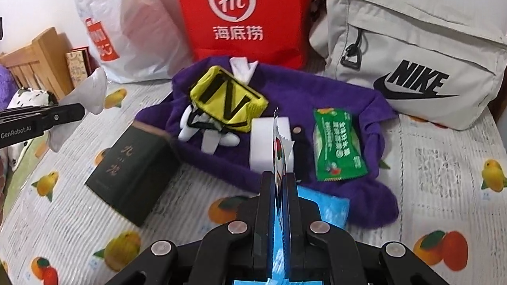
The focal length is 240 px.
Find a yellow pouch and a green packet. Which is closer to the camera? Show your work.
Yellow pouch: at (219, 95), depth: about 34.9 cm
Green packet: at (337, 150), depth: about 28.5 cm
Comparison: 28.5 < 34.9
Closer: green packet
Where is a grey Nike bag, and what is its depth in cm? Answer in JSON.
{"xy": [438, 66], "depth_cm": 29.9}
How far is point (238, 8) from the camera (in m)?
0.38
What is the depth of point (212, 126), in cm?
31.9
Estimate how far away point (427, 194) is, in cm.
26.5
